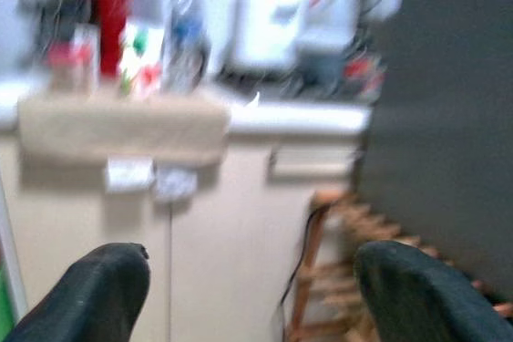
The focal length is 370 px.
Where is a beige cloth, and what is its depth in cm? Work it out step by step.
Pixel: (64, 128)
Edge pixels: (20, 127), (226, 131)
Apparent span = sqrt((226 - 20)^2 + (131 - 127)^2) = 206 px
Real span: about 30.2 cm
Depth = focal length * real span / apparent span = 370 * 30.2 / 206 = 54.2 cm
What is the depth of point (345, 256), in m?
0.78
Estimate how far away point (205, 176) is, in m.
0.65
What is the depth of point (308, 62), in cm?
93.2
